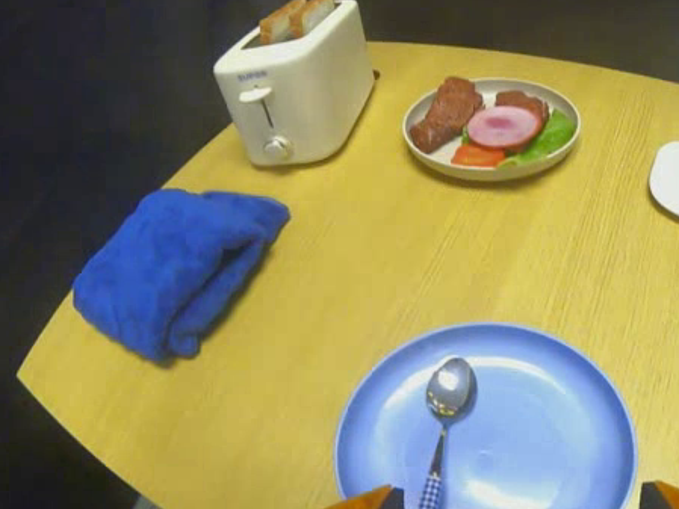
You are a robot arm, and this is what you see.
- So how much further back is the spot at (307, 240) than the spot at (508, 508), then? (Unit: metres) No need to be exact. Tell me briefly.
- The spot at (307, 240) is 0.23 m farther back.
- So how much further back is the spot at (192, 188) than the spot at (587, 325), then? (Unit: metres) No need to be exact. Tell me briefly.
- The spot at (192, 188) is 0.28 m farther back.
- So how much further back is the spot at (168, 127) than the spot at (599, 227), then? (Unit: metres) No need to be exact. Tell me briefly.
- The spot at (168, 127) is 0.62 m farther back.
